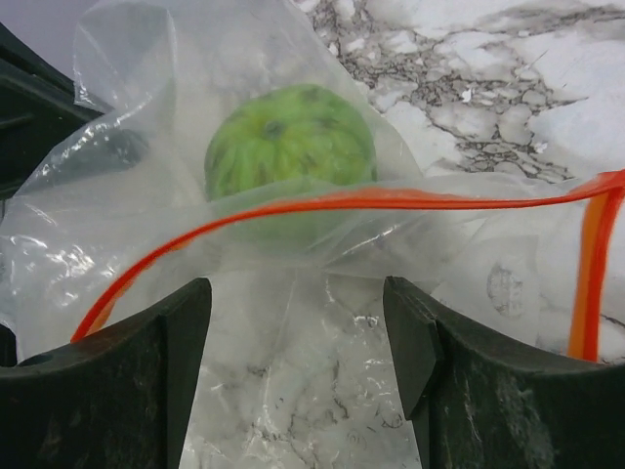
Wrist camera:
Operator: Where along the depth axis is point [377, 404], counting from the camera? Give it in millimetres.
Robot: 174 millimetres
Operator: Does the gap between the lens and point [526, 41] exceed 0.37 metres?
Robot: no
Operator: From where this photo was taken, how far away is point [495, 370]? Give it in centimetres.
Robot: 6.2 centimetres
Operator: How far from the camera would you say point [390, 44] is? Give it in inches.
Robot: 10.6 inches
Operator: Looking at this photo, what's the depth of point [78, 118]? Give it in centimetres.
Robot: 13.0 centimetres
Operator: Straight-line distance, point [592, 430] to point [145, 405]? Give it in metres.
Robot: 0.085 metres
